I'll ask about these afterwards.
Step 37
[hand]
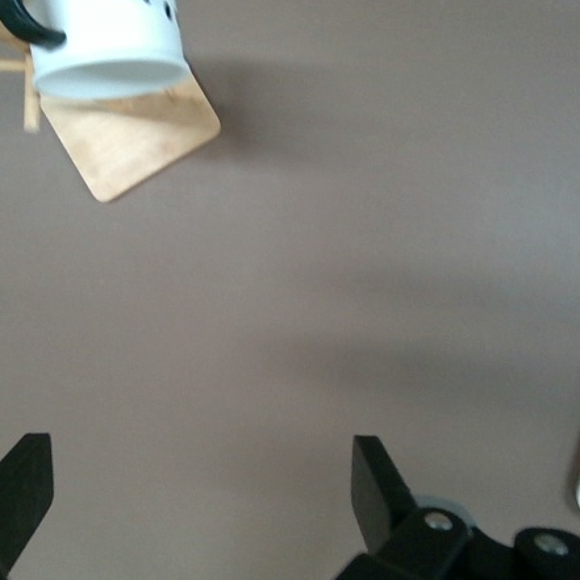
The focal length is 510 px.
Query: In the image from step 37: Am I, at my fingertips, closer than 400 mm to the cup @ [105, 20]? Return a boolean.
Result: true
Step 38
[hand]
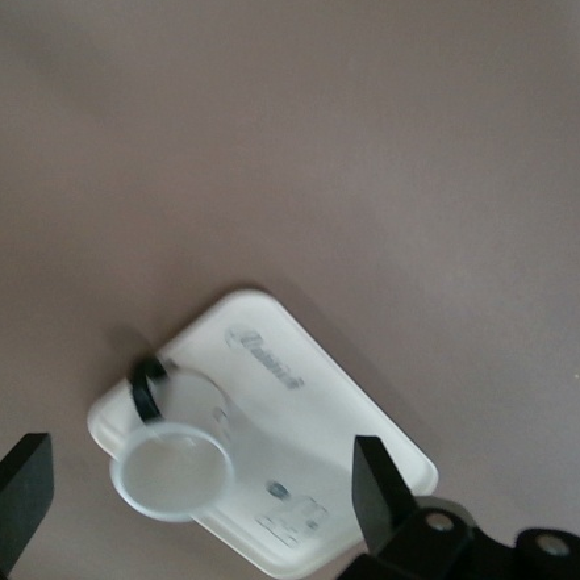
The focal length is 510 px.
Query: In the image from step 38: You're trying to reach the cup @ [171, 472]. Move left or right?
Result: left
